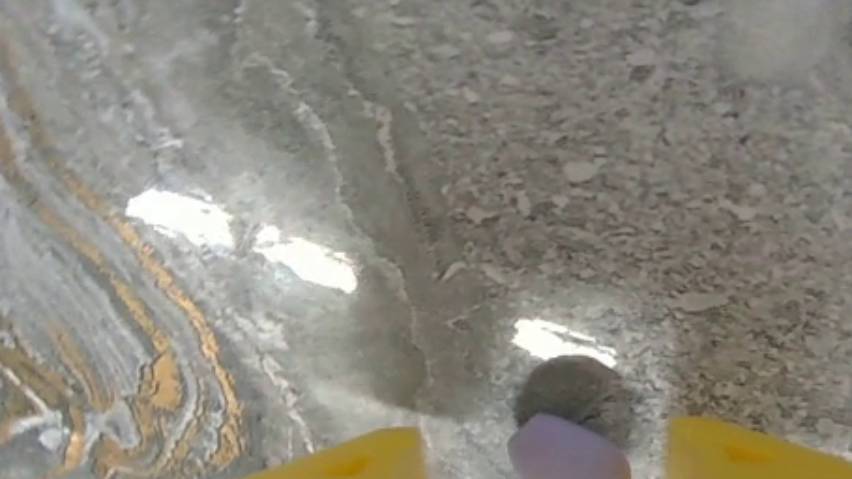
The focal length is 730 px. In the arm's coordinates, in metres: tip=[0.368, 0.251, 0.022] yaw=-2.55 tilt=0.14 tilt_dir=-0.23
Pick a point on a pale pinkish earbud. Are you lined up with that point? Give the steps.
Pale pinkish earbud: pixel (573, 472)
Going straight down, the gripper lands at: (546, 439)
Error right in the image: about 0.003 m
Error up in the image: about -0.003 m
Image right, in the arm's axes = (cos(yaw), sin(yaw)) = (cos(-2.55), sin(-2.55)) = (-0.830, -0.558)
Image up, in the arm's axes = (-sin(yaw), cos(yaw)) = (0.558, -0.830)
Move = error right * image right + error up * image up = 0.003 * (-0.830, -0.558) + (-0.003) * (0.558, -0.830) = (-0.004, 0.001) m
Target = tip + move = (0.368, 0.251) + (-0.004, 0.001) = (0.364, 0.252) m
Length of the move = sqrt((-0.004)^2 + 0.001^2) = 0.004 m
Lined up (within 0.02 m)? 0.004 < 0.02, so yes
